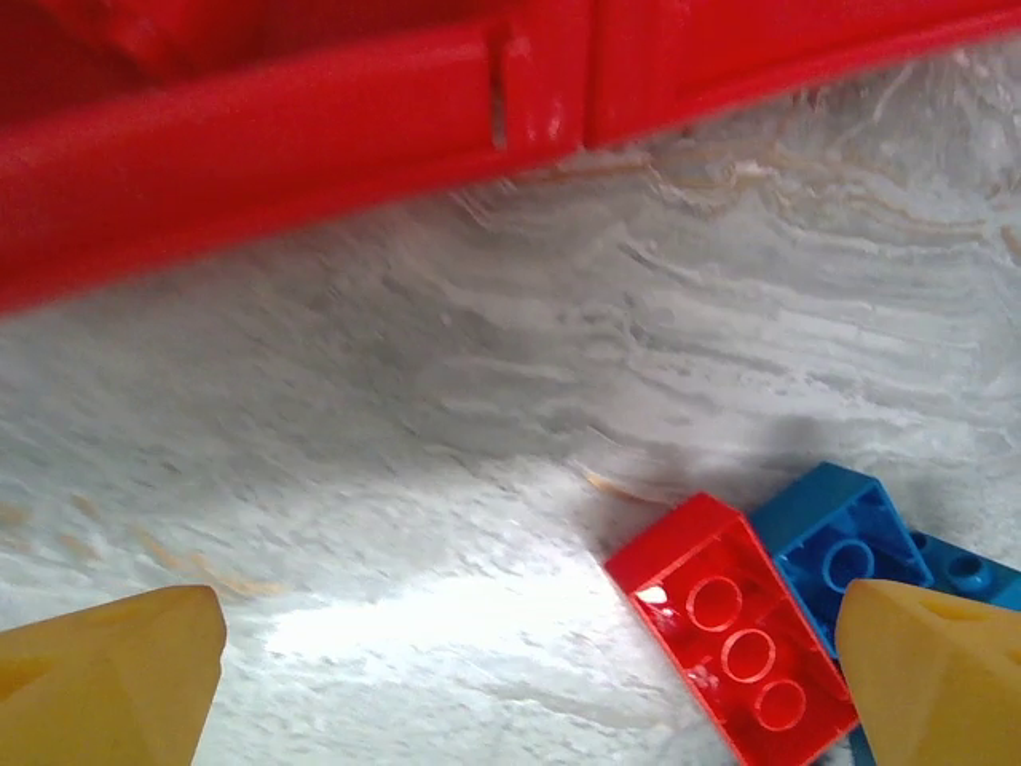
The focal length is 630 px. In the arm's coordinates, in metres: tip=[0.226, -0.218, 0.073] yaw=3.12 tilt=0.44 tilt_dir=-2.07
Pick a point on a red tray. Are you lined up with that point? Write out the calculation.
Red tray: at (176, 128)
Where the gripper would land: (475, 516)
Error right in the image ≈ -0.050 m
Error up in the image ≈ 0.072 m
Image right, in the arm's axes = (cos(yaw), sin(yaw)) = (cos(3.12), sin(3.12)) = (-1.000, 0.022)
Image up, in the arm's axes = (-sin(yaw), cos(yaw)) = (-0.022, -1.000)
Move = error right × image right + error up × image up = -0.050 × (-1.000, 0.022) + 0.072 × (-0.022, -1.000) = (0.048, -0.073) m
New position = tip + move = (0.226, -0.218) + (0.048, -0.073) = (0.274, -0.291) m
Distance to move = √(0.048² + (-0.073)²) = 0.087 m
Lined up (within 0.02 m)? 0.087 ≥ 0.02, so no
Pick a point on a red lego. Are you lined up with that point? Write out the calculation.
Red lego: at (696, 573)
Where the gripper would land: (475, 516)
Error right in the image ≈ 0.047 m
Error up in the image ≈ -0.011 m
Image right, in the arm's axes = (cos(yaw), sin(yaw)) = (cos(3.12), sin(3.12)) = (-1.000, 0.022)
Image up, in the arm's axes = (-sin(yaw), cos(yaw)) = (-0.022, -1.000)
Move = error right × image right + error up × image up = 0.047 × (-1.000, 0.022) + (-0.011) × (-0.022, -1.000) = (-0.047, 0.012) m
New position = tip + move = (0.226, -0.218) + (-0.047, 0.012) = (0.179, -0.206) m
Distance to move = √((-0.047)² + 0.012²) = 0.049 m
Lined up (within 0.02 m)? 0.049 ≥ 0.02, so no
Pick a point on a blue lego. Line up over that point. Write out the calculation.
Blue lego: at (831, 530)
Where the gripper would land: (475, 516)
Error right in the image ≈ 0.083 m
Error up in the image ≈ -0.003 m
Image right, in the arm's axes = (cos(yaw), sin(yaw)) = (cos(3.12), sin(3.12)) = (-1.000, 0.022)
Image up, in the arm's axes = (-sin(yaw), cos(yaw)) = (-0.022, -1.000)
Move = error right × image right + error up × image up = 0.083 × (-1.000, 0.022) + (-0.003) × (-0.022, -1.000) = (-0.083, 0.005) m
New position = tip + move = (0.226, -0.218) + (-0.083, 0.005) = (0.143, -0.213) m
Distance to move = √((-0.083)² + 0.005²) = 0.083 m
Lined up before moving (within 0.02 m)? 0.083 ≥ 0.02, so no
